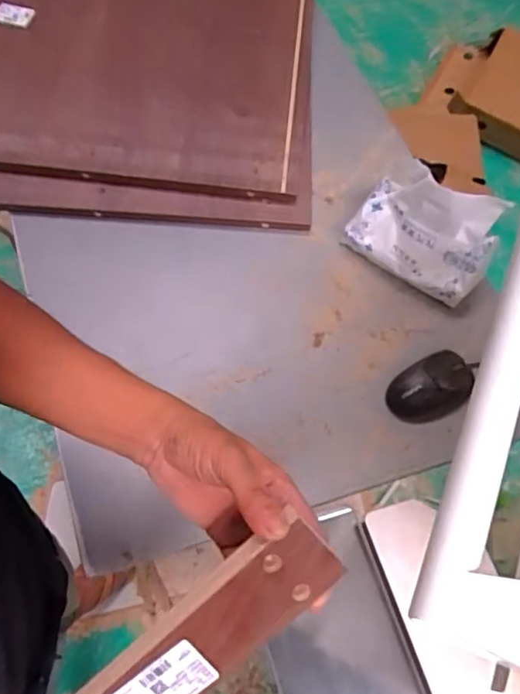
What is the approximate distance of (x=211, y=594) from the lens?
14.45 inches

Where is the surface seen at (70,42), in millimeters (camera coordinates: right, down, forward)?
(-320, -516, 928)

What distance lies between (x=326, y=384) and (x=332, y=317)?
9.3 centimetres

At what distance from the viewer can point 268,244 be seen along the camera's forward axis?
79.6 centimetres

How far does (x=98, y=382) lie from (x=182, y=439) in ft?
0.275

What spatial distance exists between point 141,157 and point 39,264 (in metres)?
0.212

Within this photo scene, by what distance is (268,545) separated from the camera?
0.369m

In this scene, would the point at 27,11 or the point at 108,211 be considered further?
the point at 27,11

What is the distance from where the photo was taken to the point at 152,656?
364mm

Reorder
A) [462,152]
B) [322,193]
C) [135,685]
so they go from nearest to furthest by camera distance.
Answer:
[135,685] < [322,193] < [462,152]

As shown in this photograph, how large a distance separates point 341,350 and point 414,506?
0.662 feet

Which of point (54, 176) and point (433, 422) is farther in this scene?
point (54, 176)

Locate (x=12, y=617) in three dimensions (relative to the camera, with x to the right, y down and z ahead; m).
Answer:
(-0.177, 0.194, 0.394)

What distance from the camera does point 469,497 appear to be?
355 mm

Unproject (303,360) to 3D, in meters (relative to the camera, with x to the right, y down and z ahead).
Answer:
(0.052, 0.017, 0.726)

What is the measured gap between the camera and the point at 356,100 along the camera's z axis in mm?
952

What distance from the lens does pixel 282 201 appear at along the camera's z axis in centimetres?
79.7

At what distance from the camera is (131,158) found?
2.616 ft

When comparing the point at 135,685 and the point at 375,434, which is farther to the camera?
the point at 375,434

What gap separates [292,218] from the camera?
0.800m

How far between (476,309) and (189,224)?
1.285 ft

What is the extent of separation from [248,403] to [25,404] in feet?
1.007

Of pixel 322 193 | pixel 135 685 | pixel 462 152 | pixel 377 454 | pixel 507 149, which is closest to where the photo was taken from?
pixel 135 685
